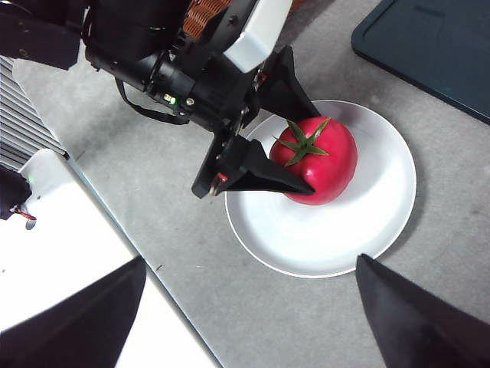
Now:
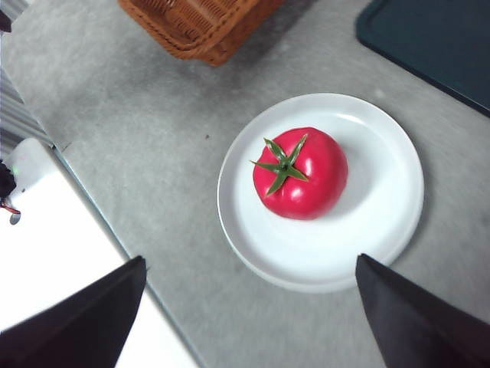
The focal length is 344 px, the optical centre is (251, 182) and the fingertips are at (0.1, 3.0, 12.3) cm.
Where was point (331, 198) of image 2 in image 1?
[342, 182]
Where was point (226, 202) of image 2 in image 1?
[233, 199]
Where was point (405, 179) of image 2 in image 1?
[401, 174]
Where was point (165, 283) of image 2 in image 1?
[176, 279]
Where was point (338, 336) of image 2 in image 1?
[341, 323]
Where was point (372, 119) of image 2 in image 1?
[370, 123]
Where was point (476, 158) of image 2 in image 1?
[466, 155]
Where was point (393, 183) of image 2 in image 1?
[390, 179]
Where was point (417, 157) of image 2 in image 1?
[411, 155]
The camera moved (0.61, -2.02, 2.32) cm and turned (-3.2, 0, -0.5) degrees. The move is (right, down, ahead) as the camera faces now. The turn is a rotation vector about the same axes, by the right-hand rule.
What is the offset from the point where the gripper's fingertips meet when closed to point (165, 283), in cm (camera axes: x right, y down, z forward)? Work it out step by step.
Match in image 1: (176, 279)
Lens distortion: small
With the camera's turn undone = (176, 279) rotated by (3.2, 0, 0.5) degrees = (176, 258)
Shift in y = 258 - 283 = -25 px
Pixels from centre = 258 - 182 = 76 px
Depth = (focal length · move down - pixels from centre · move ahead) / shift = (344 · (-2.02) - 76 · 2.32) / (-25) = (-694.88 - 176.32) / (-25) = -871.2 / (-25) = 34.8 cm
Right of the camera ≈ -8.6 cm
Down from the camera ≈ 10.1 cm
Offset = (right, down, depth) - fingertips = (-8.6, 10.1, 34.8) - (0.1, 3.0, 12.3) = (-8.7, 7.1, 22.5) cm
Would the fingertips close on that exact spot? no
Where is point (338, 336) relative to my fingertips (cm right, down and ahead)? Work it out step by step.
Match in image 1: (341, 323)
Lens distortion: small
With the camera's turn undone = (341, 323) rotated by (3.2, 0, 0.5) degrees = (338, 302)
Shift in y = 302 - 336 = -34 px
Pixels from centre = 302 - 182 = 120 px
Depth = (focal length · move down - pixels from centre · move ahead) / shift = (344 · (-2.02) - 120 · 2.32) / (-34) = (-694.88 - 278.4) / (-34) = -973.28 / (-34) = 28.6 cm
Right of the camera = (x - centre x) · depth / focal length = (338 - 251) · 28.6 / 344 = 7.2 cm
Down from the camera = (y - centre y) · depth / focal length = (336 - 182) · 28.6 / 344 = 12.8 cm
Offset = (right, down, depth) - fingertips = (7.2, 12.8, 28.6) - (0.1, 3.0, 12.3) = (7.1, 9.8, 16.3) cm
Would the fingertips close on that exact spot? no
